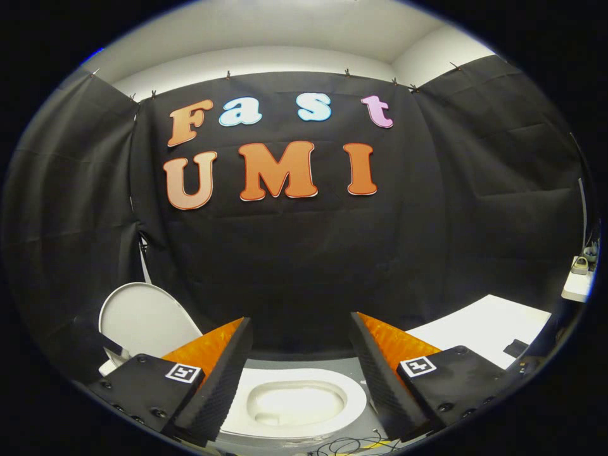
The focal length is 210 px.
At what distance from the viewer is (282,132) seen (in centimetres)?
102.8

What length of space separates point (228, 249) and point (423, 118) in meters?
1.590

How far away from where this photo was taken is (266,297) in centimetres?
110.6

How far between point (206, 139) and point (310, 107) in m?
0.638

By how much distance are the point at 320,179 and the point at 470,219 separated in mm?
935

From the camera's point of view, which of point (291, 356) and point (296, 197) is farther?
point (291, 356)

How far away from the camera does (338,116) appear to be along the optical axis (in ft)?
3.462

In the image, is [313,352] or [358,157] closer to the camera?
[358,157]

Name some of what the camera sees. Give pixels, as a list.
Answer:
- toilet bowl (293, 403)

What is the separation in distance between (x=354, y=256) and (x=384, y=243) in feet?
0.610

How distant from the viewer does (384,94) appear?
3.541ft

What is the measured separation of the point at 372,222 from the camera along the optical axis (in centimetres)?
108.0

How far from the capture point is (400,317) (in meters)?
1.129

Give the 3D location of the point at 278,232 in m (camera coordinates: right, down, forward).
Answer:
(-0.127, 0.024, 1.051)

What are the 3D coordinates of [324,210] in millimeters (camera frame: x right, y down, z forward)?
(106, -103, 1058)

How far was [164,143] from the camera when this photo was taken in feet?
3.154

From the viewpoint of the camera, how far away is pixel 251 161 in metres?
1.013
